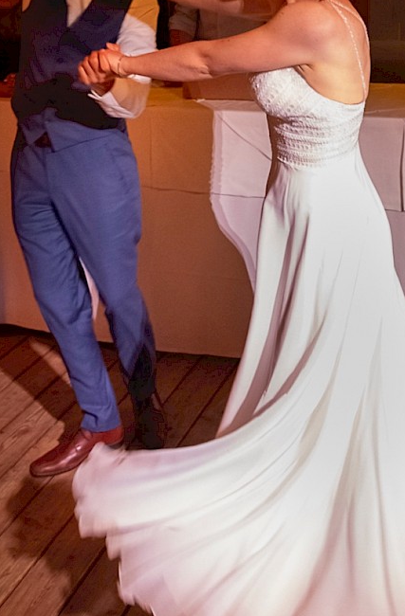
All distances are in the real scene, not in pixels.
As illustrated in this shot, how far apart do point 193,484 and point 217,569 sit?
20 centimetres

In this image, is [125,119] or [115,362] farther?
[115,362]

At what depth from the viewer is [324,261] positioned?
2.13 metres

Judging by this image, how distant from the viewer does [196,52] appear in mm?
2090

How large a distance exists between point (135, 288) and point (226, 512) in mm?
1023

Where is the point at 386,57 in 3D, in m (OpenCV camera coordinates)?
(1.03, -1.40, 5.18)

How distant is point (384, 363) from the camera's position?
212 centimetres

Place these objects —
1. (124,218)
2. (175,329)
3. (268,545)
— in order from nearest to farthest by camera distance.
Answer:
(268,545)
(124,218)
(175,329)

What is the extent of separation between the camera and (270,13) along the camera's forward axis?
2.51 meters

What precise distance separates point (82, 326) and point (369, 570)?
129cm

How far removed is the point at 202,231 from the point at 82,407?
37.3 inches

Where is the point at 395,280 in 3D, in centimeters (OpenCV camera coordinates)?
(44, -6, 221)

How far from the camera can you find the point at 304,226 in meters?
2.15

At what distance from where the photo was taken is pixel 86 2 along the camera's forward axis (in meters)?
2.64

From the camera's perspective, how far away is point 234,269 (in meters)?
3.66

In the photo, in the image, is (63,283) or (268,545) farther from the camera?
(63,283)

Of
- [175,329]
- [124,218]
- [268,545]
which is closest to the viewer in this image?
[268,545]

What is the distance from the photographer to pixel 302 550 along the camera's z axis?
2.07 m

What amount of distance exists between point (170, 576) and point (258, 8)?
146 cm

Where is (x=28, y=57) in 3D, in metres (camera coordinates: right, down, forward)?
(-0.51, -0.73, 2.77)

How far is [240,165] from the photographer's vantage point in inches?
136

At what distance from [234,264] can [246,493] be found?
5.21 ft

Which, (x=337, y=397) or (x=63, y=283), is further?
(x=63, y=283)
